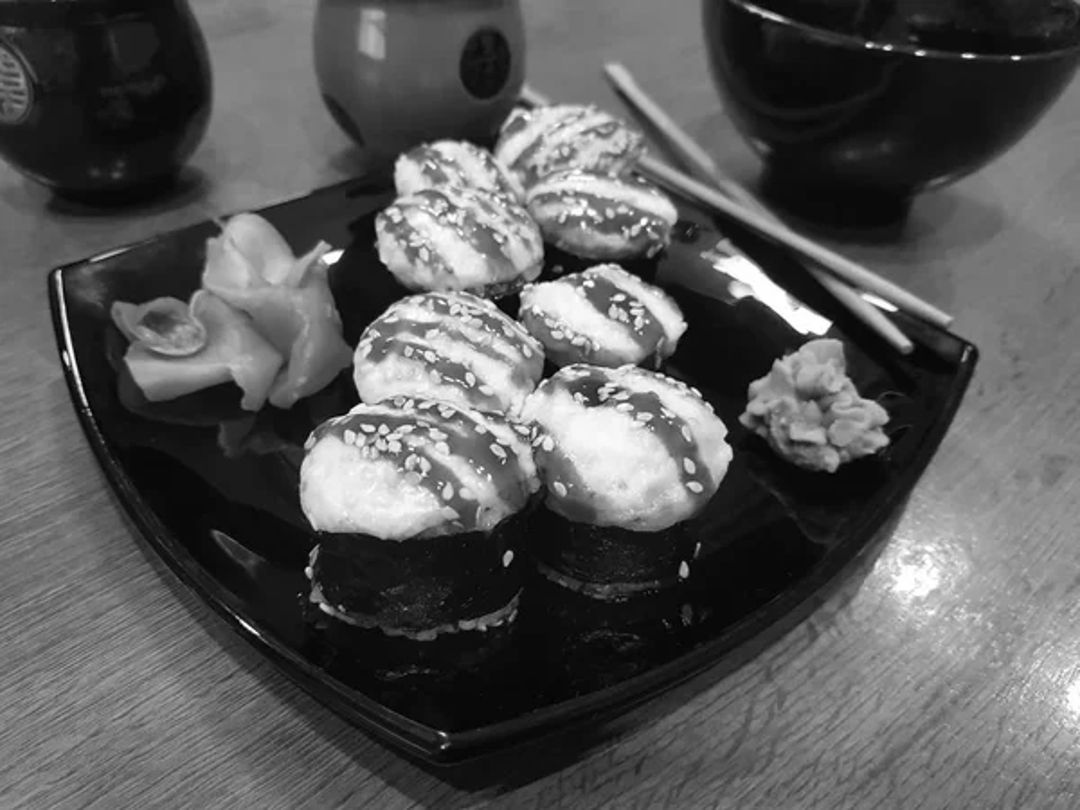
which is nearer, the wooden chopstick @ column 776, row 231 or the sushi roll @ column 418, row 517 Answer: The sushi roll is nearer the lens.
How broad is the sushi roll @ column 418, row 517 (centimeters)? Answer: 5.0 centimeters, roughly.
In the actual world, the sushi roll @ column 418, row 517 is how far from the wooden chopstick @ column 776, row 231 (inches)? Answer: About 7.2 inches, straight-line.
